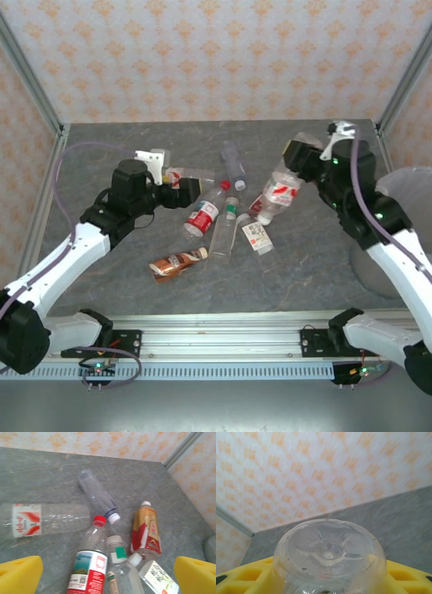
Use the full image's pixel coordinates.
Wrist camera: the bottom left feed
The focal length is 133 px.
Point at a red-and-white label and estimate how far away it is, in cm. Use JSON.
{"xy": [27, 520], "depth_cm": 24.7}
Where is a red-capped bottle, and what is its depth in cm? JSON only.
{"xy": [89, 563], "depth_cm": 25.0}
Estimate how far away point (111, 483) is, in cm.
49.4
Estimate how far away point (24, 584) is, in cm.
7.5
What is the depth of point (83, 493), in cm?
41.5
